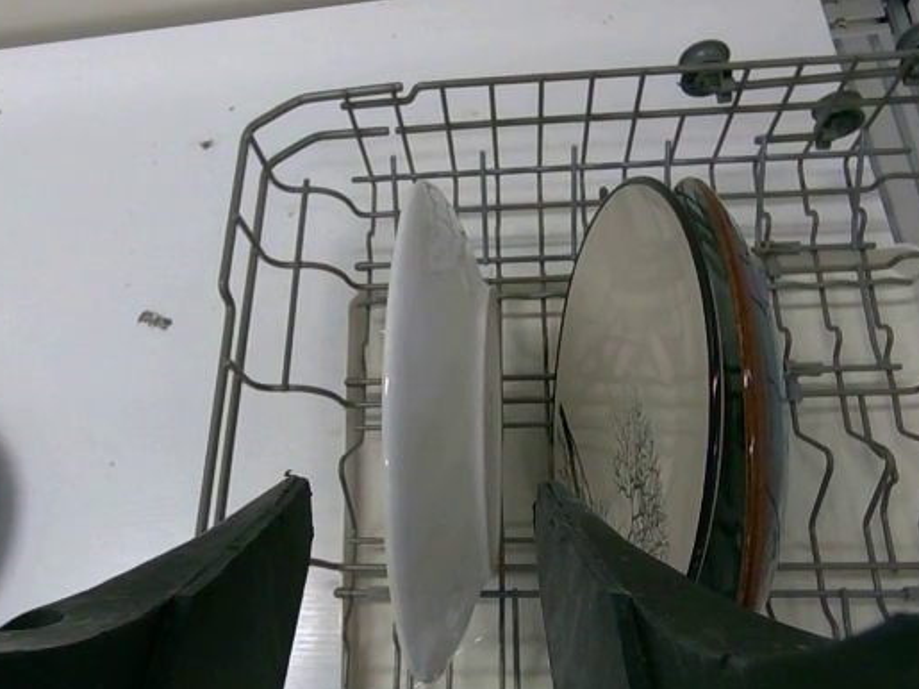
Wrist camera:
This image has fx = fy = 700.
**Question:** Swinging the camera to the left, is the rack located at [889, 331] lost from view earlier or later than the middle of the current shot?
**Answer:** earlier

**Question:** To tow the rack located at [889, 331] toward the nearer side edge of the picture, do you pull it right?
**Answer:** yes

